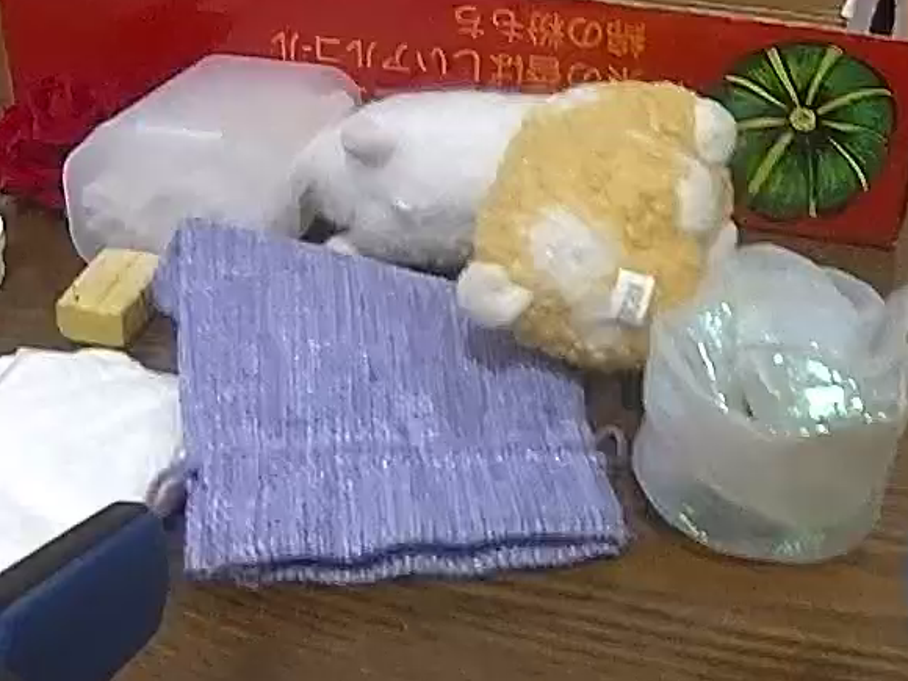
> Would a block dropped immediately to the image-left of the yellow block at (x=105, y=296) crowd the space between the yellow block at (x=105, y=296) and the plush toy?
no
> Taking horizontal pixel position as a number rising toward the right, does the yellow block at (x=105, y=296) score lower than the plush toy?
yes
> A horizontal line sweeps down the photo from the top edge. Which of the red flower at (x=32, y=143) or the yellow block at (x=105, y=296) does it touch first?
the red flower
